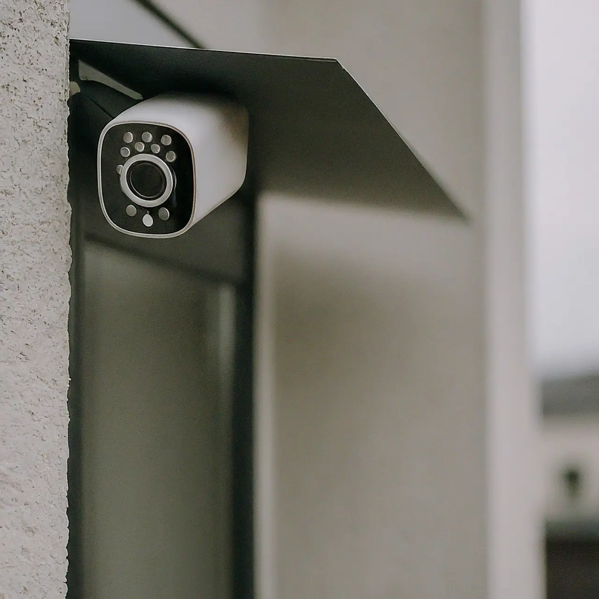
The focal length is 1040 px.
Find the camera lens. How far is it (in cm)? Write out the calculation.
Pixel: (147, 179)
Edges: (131, 166), (162, 193)
Apparent span = √((162 − 131)² + (193 − 166)²) = 41 px
Physical span ≈ 2.2 cm
Distance from the camera = focal length × physical span / apparent span = 1040 × 2.2 / 41 = 55.8 cm
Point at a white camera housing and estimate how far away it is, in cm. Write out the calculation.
Pixel: (171, 162)
Edges: (102, 211), (245, 109)
Apparent span = √((245 − 102)² + (211 − 109)²) = 176 px
Physical span ≈ 9.4 cm
Distance from the camera = focal length × physical span / apparent span = 1040 × 9.4 / 176 = 55.5 cm
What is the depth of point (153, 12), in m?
0.738
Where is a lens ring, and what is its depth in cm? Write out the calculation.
Pixel: (133, 193)
Edges: (128, 159), (165, 200)
Apparent span = √((165 − 128)² + (200 − 159)²) = 55 px
Physical span ≈ 2.9 cm
Distance from the camera = focal length × physical span / apparent span = 1040 × 2.9 / 55 = 54.8 cm
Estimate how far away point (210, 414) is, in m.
0.808
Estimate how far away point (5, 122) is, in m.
0.549
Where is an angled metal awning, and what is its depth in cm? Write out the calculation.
Pixel: (289, 120)
Edges: (74, 40), (460, 210)
Apparent span = √((460 − 74)² + (210 − 40)²) = 422 px
Physical span ≈ 24.8 cm
Distance from the camera = focal length × physical span / apparent span = 1040 × 24.8 / 422 = 61.1 cm
